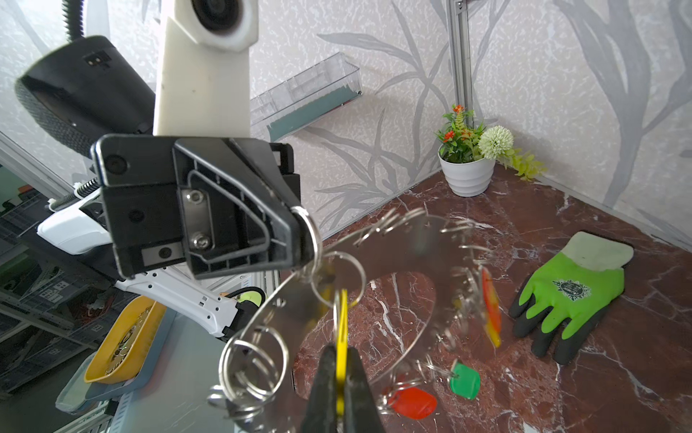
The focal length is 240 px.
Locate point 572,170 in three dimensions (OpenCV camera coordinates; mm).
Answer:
(523, -99, 538)

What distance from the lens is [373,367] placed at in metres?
0.465

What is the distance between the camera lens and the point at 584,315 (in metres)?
0.374

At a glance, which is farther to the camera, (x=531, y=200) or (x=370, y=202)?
(x=370, y=202)

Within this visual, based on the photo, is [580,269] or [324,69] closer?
[580,269]

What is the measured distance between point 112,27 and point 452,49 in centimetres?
77.5

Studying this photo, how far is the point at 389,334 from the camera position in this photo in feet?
1.624

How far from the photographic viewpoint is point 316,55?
58.6cm

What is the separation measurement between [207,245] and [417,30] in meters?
0.726

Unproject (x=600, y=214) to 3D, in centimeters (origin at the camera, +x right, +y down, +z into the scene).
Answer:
(52.4, -0.8, 48.3)

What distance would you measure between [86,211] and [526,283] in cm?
65.0

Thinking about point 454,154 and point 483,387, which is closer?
point 483,387

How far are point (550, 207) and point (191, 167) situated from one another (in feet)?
2.245

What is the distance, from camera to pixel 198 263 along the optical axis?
12.4 centimetres

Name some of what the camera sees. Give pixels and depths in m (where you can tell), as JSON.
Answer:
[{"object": "yellow-tagged key", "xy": [341, 329], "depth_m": 0.089}, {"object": "keyring", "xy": [423, 244]}, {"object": "red-tagged key", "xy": [412, 402]}, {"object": "table", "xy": [618, 393], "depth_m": 0.324}]

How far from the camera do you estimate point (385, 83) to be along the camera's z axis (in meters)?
0.664

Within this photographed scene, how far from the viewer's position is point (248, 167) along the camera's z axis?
110mm

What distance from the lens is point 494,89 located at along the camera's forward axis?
629 millimetres
